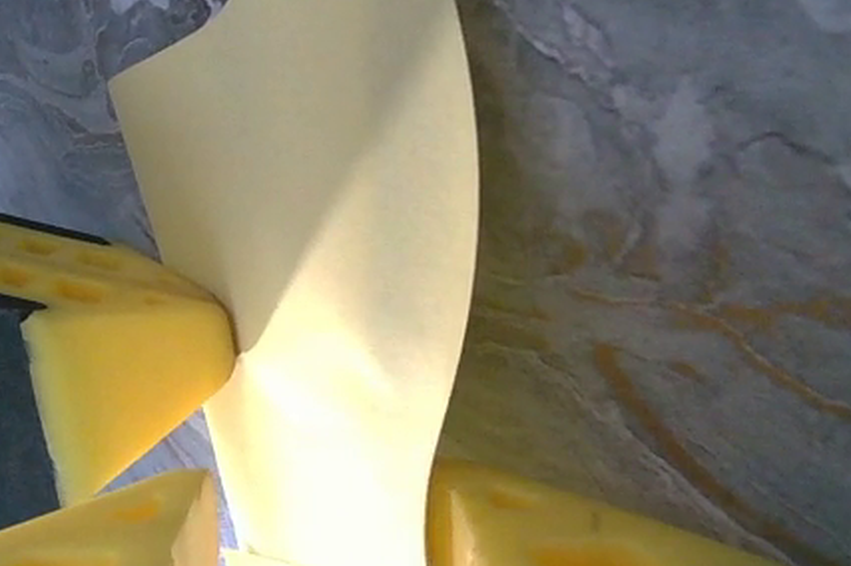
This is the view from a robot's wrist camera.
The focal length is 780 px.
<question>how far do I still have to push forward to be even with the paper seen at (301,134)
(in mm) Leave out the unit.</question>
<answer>40</answer>
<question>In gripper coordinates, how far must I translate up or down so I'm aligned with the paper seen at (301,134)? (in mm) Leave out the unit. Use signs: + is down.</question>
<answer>-32</answer>
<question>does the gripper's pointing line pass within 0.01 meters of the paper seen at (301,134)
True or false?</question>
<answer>false</answer>
